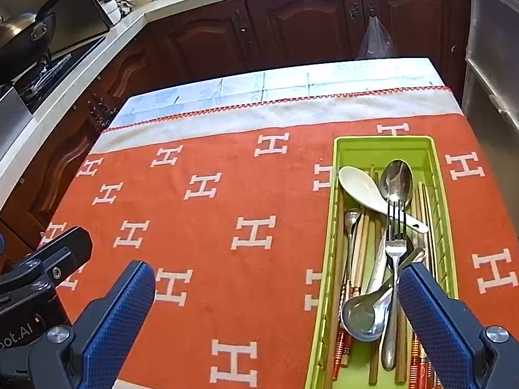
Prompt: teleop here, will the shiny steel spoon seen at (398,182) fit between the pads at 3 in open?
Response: Yep

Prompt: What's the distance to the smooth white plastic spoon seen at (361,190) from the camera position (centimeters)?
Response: About 35.3 cm

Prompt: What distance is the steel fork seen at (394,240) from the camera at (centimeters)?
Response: About 30.5 cm

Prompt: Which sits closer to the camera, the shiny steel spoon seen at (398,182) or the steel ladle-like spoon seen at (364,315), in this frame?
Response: The steel ladle-like spoon

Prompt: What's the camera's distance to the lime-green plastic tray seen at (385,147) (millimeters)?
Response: About 377 mm

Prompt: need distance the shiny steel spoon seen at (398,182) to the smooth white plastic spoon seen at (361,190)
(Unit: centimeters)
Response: About 4.4 cm

